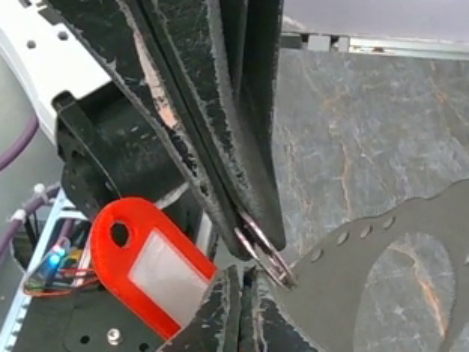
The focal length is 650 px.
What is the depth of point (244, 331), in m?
0.11
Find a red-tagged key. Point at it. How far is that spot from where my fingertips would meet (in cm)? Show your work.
Where the fingertips would meet: at (242, 283), depth ≈ 15.0 cm
Red-tagged key: at (152, 267), depth ≈ 15.4 cm
Ahead = object depth - fingertip depth = 15.4 - 15.0 = 0.4 cm
Right of the fingertips ≈ -2.1 cm
Down from the fingertips ≈ -0.3 cm
Straight-line distance = sqrt(ahead^2 + right^2 + down^2) = sqrt(0.4^2 + (-2.1)^2 + (-0.3)^2) = 2.2 cm
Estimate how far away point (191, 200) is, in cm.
46.1
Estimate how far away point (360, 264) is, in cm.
46.0
